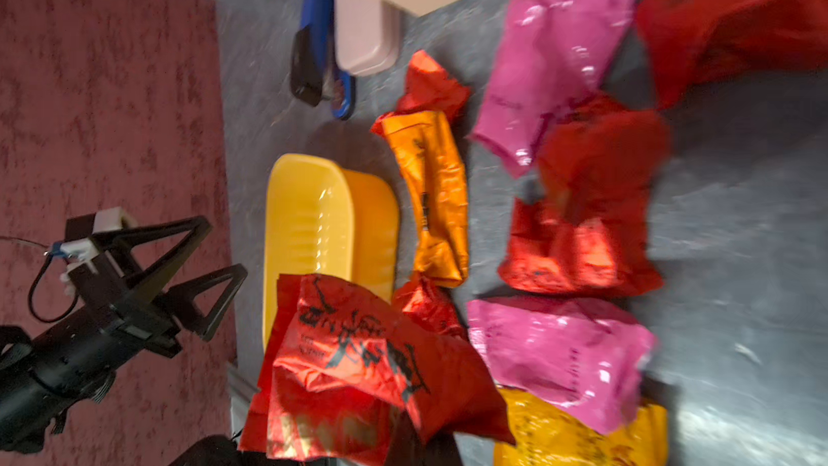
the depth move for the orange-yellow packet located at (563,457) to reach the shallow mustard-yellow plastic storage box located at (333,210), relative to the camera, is farther
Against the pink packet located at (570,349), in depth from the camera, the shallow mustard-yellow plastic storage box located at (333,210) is farther.
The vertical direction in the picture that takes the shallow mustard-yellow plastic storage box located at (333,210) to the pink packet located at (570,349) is down.
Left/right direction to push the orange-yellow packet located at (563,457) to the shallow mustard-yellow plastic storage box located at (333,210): left.
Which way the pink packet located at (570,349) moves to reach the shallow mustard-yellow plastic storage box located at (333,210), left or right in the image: left.
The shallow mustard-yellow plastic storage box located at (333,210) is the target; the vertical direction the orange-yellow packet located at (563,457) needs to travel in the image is up.
